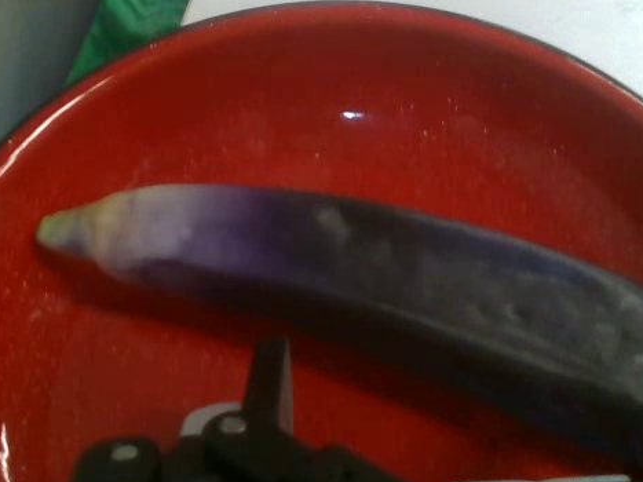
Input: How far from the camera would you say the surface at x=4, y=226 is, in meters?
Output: About 0.233 meters
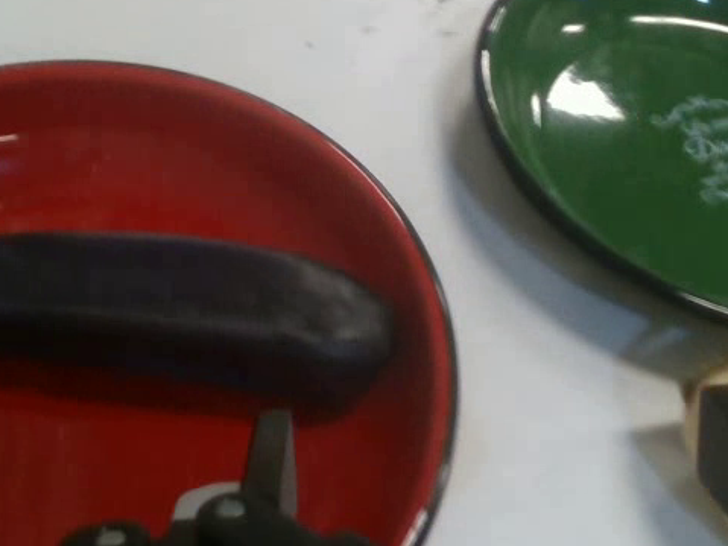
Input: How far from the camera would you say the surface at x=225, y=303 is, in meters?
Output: About 0.282 meters
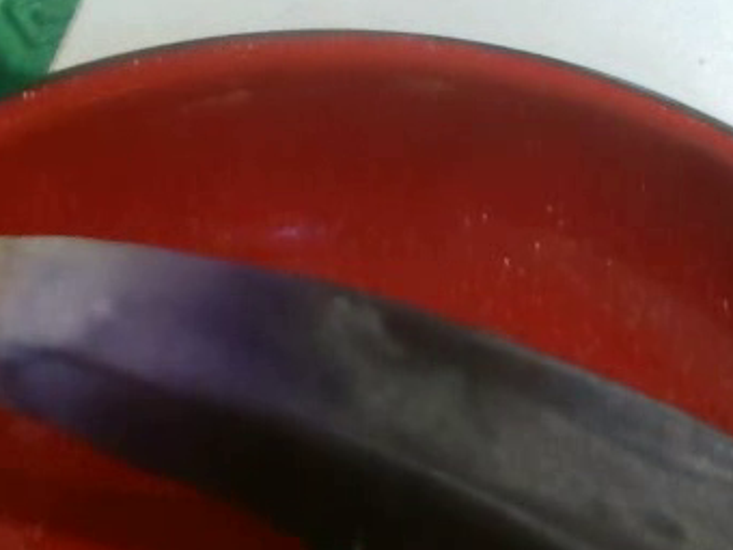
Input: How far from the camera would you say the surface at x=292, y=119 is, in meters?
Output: About 0.258 meters
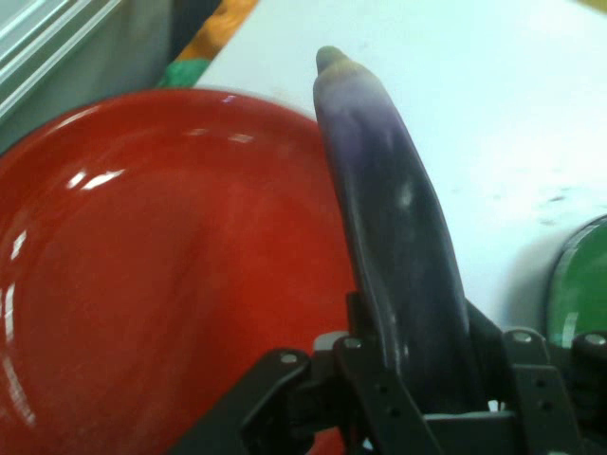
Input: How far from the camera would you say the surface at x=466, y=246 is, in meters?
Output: About 0.372 meters
